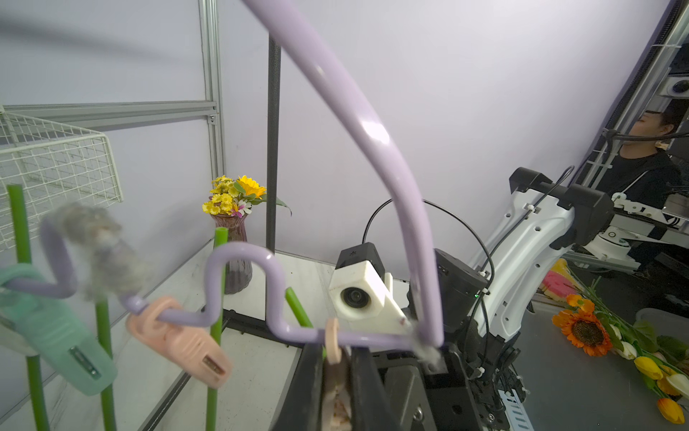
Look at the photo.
> In a straight line, how far is the peach clothespin at pixel (185, 344) from the fingertips?
2.5 inches
